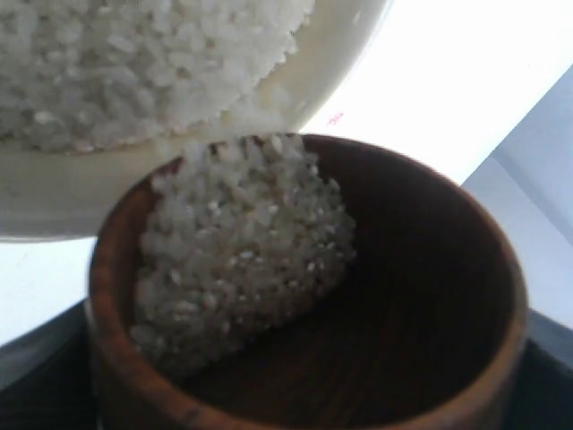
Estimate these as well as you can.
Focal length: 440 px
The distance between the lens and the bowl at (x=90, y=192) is 0.12 m.
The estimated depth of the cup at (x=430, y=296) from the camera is 0.11 m.
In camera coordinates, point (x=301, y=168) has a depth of 0.11 m.
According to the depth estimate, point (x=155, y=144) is 0.12 m from the camera.
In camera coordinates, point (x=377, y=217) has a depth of 0.12 m.
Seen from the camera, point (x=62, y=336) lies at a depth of 0.08 m.
